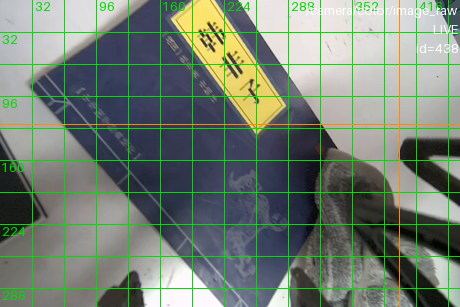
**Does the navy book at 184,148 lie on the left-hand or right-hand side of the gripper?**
left

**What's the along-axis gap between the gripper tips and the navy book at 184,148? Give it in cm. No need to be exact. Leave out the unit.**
8

